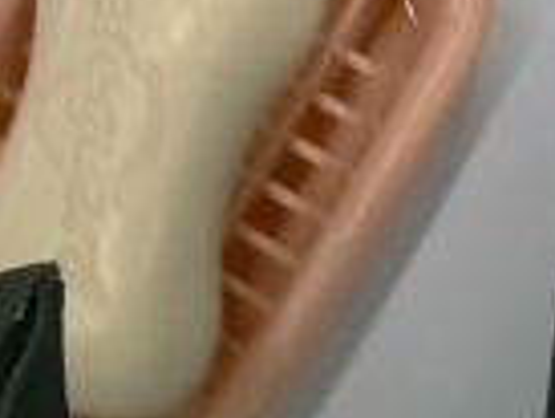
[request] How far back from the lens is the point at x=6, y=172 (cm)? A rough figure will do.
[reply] I'd say 15 centimetres.
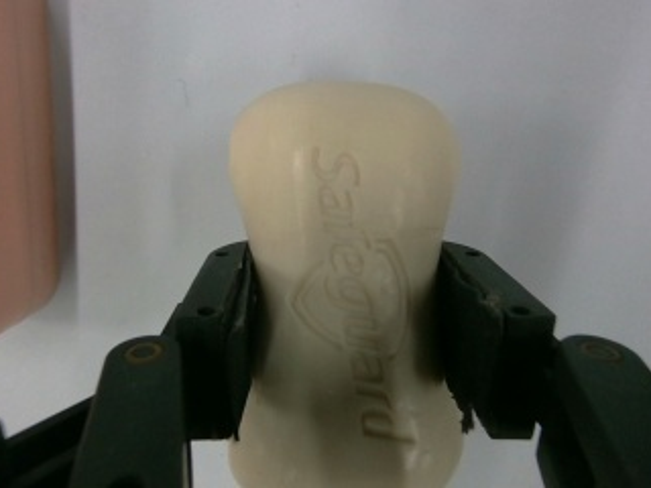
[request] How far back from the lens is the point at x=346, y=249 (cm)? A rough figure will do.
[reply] I'd say 8 centimetres.
